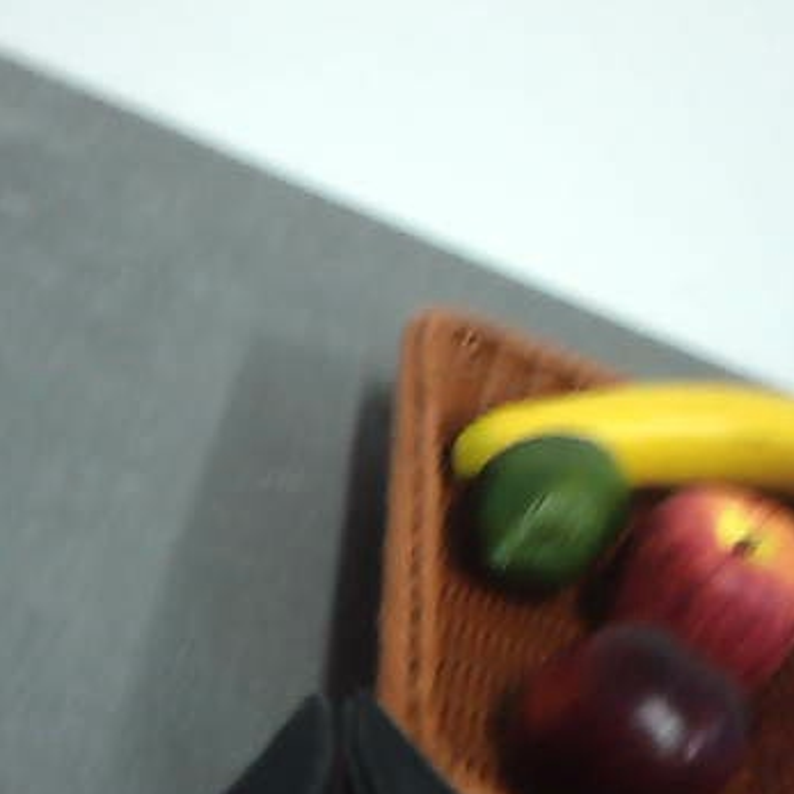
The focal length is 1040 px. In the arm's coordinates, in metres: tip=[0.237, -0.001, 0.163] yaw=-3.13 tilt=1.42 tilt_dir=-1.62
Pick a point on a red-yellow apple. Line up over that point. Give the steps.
Red-yellow apple: pixel (721, 580)
Going straight down, the gripper lands: below the image
Offset right in the image: about 0.161 m
Offset up in the image: about 0.196 m
Image right, in the arm's axes = (cos(yaw), sin(yaw)) = (cos(-3.13), sin(-3.13)) = (-1.000, -0.012)
Image up, in the arm's axes = (-sin(yaw), cos(yaw)) = (0.012, -1.000)
Move = offset right * image right + offset up * image up = 0.161 * (-1.000, -0.012) + 0.196 * (0.012, -1.000) = (-0.159, -0.198) m
Target = tip + move = (0.237, -0.001) + (-0.159, -0.198) = (0.078, -0.199) m
Distance to move = sqrt((-0.159)^2 + (-0.198)^2) = 0.254 m
Already lined up (within 0.02 m)? 0.254 >= 0.02, so no
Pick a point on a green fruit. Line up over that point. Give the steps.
Green fruit: pixel (545, 511)
Going straight down, the gripper lands: below the image
Offset right in the image: about 0.108 m
Offset up in the image: about 0.227 m
Image right, in the arm's axes = (cos(yaw), sin(yaw)) = (cos(-3.13), sin(-3.13)) = (-1.000, -0.012)
Image up, in the arm's axes = (-sin(yaw), cos(yaw)) = (0.012, -1.000)
Move = offset right * image right + offset up * image up = 0.108 * (-1.000, -0.012) + 0.227 * (0.012, -1.000) = (-0.105, -0.228) m
Target = tip + move = (0.237, -0.001) + (-0.105, -0.228) = (0.132, -0.229) m
Distance to move = sqrt((-0.105)^2 + (-0.228)^2) = 0.251 m
Already lined up (within 0.02 m)? 0.251 >= 0.02, so no
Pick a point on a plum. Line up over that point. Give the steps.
Plum: pixel (634, 731)
Going straight down, the gripper lands: below the image
Offset right in the image: about 0.116 m
Offset up in the image: about 0.121 m
Image right, in the arm's axes = (cos(yaw), sin(yaw)) = (cos(-3.13), sin(-3.13)) = (-1.000, -0.012)
Image up, in the arm's axes = (-sin(yaw), cos(yaw)) = (0.012, -1.000)
Move = offset right * image right + offset up * image up = 0.116 * (-1.000, -0.012) + 0.121 * (0.012, -1.000) = (-0.115, -0.122) m
Target = tip + move = (0.237, -0.001) + (-0.115, -0.122) = (0.122, -0.123) m
Distance to move = sqrt((-0.115)^2 + (-0.122)^2) = 0.168 m
Already lined up (within 0.02 m)? 0.168 >= 0.02, so no
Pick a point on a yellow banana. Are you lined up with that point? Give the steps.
Yellow banana: pixel (687, 442)
Going straight down, the gripper lands: below the image
Offset right in the image: about 0.175 m
Offset up in the image: about 0.290 m
Image right, in the arm's axes = (cos(yaw), sin(yaw)) = (cos(-3.13), sin(-3.13)) = (-1.000, -0.012)
Image up, in the arm's axes = (-sin(yaw), cos(yaw)) = (0.012, -1.000)
Move = offset right * image right + offset up * image up = 0.175 * (-1.000, -0.012) + 0.290 * (0.012, -1.000) = (-0.172, -0.292) m
Target = tip + move = (0.237, -0.001) + (-0.172, -0.292) = (0.065, -0.293) m
Distance to move = sqrt((-0.172)^2 + (-0.292)^2) = 0.339 m
Lined up (within 0.02 m)? 0.339 >= 0.02, so no
